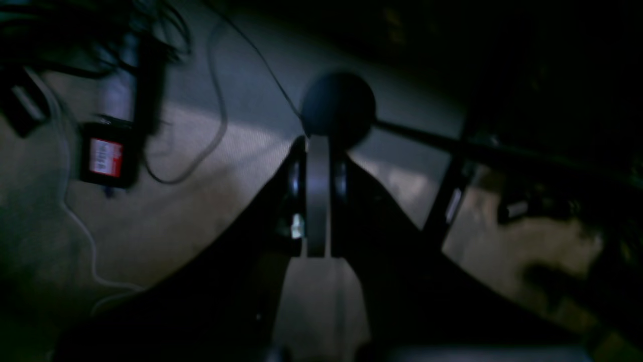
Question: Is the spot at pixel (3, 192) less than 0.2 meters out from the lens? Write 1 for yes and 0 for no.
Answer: 0

